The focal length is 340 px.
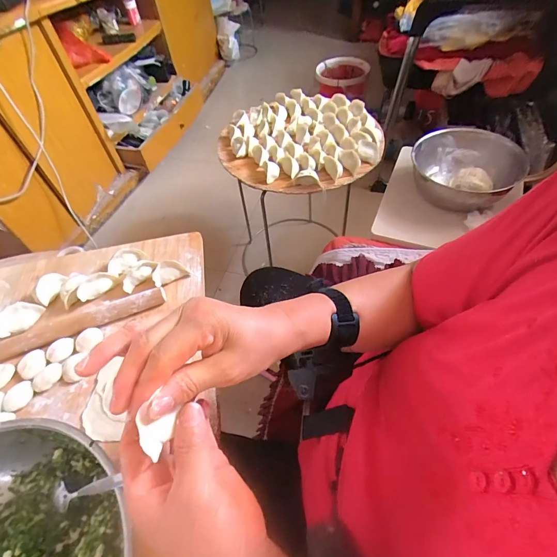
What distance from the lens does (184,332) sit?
229 millimetres

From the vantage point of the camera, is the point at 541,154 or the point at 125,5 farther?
the point at 125,5

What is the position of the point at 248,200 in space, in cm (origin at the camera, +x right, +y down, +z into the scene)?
(-10.1, -26.7, 116.6)

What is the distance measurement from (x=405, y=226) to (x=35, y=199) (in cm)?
116.4

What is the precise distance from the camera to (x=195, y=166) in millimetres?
1606

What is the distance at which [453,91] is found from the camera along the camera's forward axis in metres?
1.11

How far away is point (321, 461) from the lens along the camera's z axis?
1.280 feet

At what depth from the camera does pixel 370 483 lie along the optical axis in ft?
0.99

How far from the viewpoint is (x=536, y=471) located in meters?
0.18

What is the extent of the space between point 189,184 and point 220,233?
37.4 centimetres

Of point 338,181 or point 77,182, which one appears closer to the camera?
point 338,181

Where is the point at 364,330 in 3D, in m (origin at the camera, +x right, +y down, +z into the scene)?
(0.085, 0.051, 0.338)

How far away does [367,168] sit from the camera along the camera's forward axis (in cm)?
81.2

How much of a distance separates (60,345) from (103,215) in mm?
1040

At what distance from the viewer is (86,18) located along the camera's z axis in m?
1.36

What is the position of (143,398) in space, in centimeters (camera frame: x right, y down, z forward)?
(-8.7, 7.7, 22.1)

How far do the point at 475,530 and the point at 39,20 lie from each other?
150.8cm

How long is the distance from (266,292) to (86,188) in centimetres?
109.9

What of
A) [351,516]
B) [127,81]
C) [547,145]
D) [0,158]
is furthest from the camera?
[127,81]

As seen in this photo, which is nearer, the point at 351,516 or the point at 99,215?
the point at 351,516

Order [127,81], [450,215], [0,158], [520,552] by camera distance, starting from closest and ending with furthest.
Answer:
[520,552] < [450,215] < [0,158] < [127,81]

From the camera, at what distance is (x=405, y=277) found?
373mm

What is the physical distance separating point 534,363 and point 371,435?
0.567 ft
